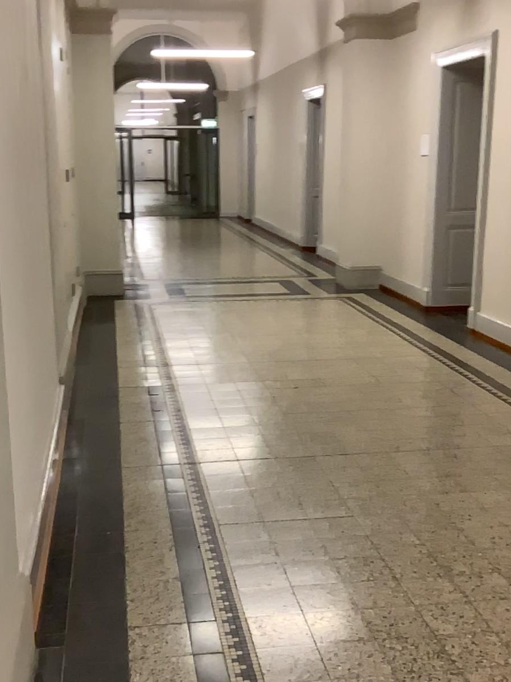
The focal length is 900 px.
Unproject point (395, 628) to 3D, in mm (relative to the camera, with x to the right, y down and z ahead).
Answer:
(466, 955, 3003)

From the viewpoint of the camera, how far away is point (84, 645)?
9.46ft

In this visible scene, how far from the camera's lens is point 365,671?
2750 millimetres

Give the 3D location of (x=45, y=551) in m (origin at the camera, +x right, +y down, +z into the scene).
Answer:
(-0.83, 0.83, 3.56)

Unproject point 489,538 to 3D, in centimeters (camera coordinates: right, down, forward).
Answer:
(96, 81, 369)

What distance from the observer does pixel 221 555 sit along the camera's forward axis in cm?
354

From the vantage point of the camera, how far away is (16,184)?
10.2ft

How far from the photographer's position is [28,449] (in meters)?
3.05

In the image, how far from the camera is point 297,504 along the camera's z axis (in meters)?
4.06

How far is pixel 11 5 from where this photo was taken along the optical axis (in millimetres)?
2958

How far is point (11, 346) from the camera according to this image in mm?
2830

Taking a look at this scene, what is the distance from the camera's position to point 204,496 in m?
4.15

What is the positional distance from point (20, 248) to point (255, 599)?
1.49m
